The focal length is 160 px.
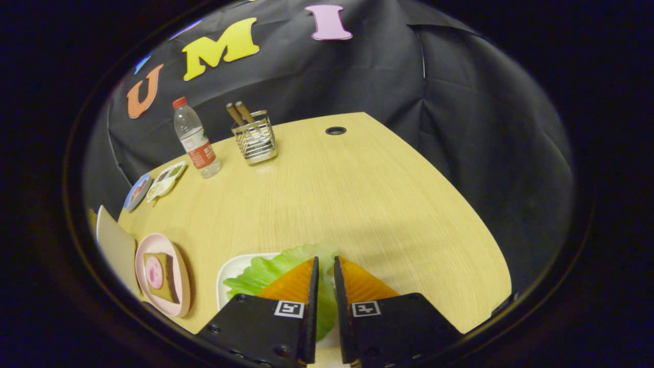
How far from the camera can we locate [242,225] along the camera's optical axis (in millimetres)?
222

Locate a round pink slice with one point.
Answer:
(154, 272)

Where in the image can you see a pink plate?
(178, 301)

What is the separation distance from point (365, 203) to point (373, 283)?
16.0cm

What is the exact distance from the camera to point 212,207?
25.4 centimetres

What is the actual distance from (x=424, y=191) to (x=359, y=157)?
15.4cm

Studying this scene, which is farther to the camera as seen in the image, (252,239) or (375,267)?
(252,239)

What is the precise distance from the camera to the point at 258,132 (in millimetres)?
305

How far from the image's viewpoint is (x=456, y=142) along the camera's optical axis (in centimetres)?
50.8

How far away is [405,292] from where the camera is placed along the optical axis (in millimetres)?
130

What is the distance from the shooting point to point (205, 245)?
188 millimetres

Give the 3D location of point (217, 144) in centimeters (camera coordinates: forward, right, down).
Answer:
(49.2, -43.1, -18.7)

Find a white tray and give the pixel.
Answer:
(228, 276)

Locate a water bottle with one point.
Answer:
(197,140)

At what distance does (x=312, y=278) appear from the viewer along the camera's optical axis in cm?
10.4

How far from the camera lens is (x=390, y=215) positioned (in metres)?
0.22

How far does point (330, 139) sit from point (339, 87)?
0.41 m

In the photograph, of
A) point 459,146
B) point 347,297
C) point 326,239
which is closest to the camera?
point 347,297

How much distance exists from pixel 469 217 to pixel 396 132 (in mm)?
678

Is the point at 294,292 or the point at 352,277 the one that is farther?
the point at 352,277

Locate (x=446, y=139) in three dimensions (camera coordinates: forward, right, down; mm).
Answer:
(553, 497, -236)

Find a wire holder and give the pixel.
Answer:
(255,140)
